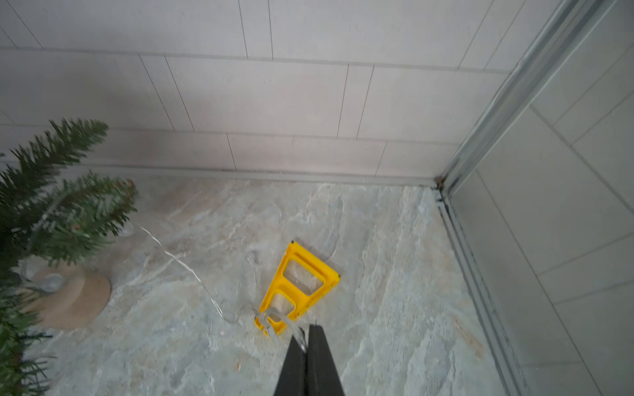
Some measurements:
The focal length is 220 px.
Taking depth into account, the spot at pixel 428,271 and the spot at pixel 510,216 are 14.9 centimetres apart.
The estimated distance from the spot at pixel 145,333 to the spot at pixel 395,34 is 51.5 centimetres.
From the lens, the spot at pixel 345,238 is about 39.8 centimetres away.
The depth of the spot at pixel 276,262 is 36.9 centimetres.
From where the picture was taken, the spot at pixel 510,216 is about 35.2 centimetres away.
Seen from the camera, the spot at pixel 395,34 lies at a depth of 30.3 centimetres.
